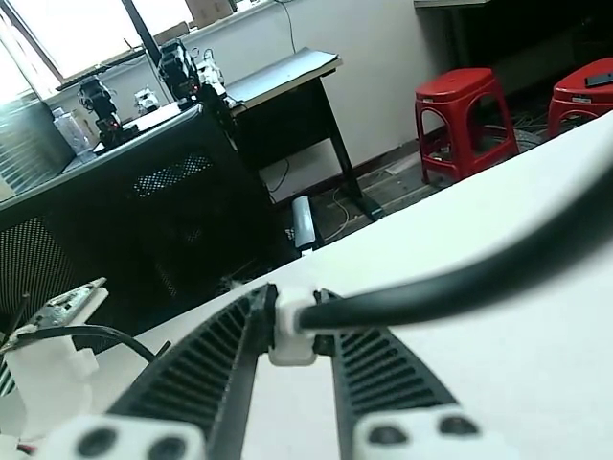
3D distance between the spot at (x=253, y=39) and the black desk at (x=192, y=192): 142cm
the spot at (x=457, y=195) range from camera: 48cm
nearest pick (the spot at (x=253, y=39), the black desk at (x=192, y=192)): The black desk at (x=192, y=192)
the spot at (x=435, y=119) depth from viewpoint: 192cm
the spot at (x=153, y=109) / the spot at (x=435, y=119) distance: 118cm
